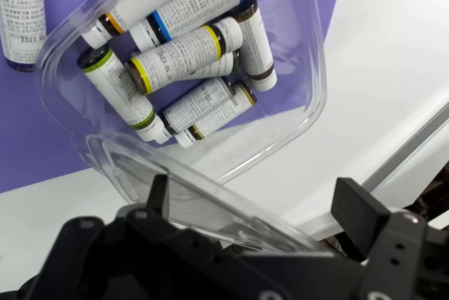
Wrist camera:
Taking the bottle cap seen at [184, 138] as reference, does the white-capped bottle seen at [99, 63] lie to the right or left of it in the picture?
left
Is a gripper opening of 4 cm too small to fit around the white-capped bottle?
no
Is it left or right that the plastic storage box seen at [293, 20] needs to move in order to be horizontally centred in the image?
left
